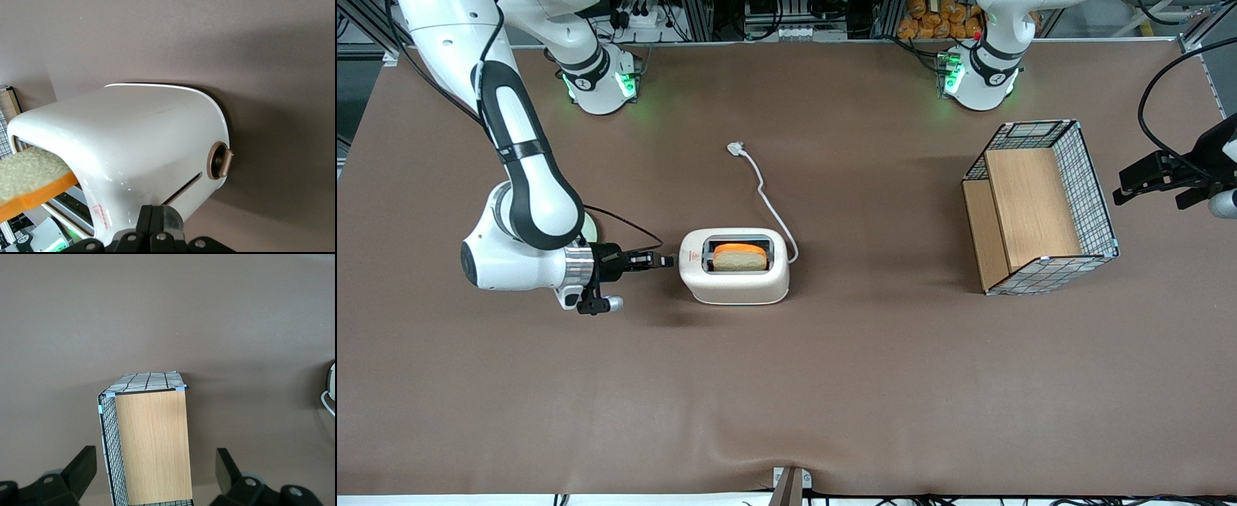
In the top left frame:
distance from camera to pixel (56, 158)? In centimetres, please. Maybe 23.1 centimetres.
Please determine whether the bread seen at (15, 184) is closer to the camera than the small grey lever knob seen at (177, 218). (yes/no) No
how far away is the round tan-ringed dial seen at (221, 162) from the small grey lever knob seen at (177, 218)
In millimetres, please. Around 99 millimetres, point to point.
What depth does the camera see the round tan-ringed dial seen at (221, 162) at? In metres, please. Approximately 0.235 metres.
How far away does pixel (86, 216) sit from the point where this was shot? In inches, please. 9.0 inches, roughly.
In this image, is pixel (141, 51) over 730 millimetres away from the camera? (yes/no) No
